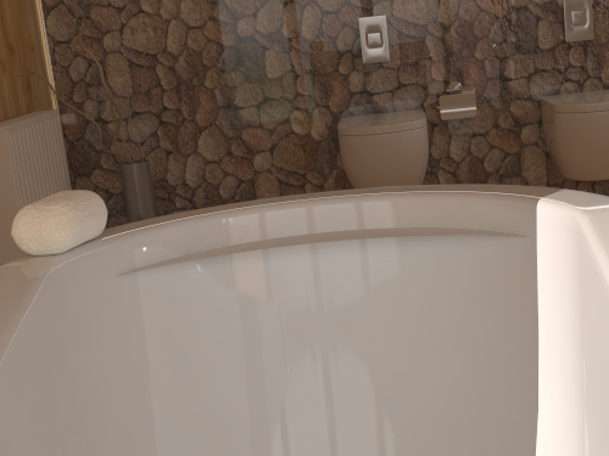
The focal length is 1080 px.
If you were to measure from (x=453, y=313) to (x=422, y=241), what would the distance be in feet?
0.39

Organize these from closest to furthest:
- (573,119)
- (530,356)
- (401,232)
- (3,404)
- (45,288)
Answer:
(3,404) → (45,288) → (530,356) → (401,232) → (573,119)

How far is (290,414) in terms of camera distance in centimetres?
171

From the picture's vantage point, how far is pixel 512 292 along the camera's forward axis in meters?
1.56

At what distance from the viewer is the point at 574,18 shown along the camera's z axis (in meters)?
4.62

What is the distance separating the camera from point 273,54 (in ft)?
15.6

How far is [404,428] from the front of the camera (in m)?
1.68

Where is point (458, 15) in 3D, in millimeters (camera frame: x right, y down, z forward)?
(667, -922, 4664)

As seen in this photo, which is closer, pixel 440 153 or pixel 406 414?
pixel 406 414

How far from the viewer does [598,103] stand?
13.8ft

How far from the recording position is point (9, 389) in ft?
4.15

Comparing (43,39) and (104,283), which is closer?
(104,283)

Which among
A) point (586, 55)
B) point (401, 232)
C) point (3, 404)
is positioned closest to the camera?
point (3, 404)

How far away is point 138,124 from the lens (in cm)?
486

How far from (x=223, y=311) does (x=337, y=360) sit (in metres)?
0.20

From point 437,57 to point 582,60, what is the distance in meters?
0.63

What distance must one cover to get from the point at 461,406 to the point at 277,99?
3.28m

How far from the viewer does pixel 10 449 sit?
4.07 feet

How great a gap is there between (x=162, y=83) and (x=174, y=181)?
44 cm

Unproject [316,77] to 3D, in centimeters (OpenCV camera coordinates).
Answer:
(5, -66, 476)

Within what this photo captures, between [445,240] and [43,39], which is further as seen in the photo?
[43,39]

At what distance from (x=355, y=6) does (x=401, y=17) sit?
206 mm

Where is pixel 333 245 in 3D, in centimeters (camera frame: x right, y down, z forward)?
(5, 3, 170)
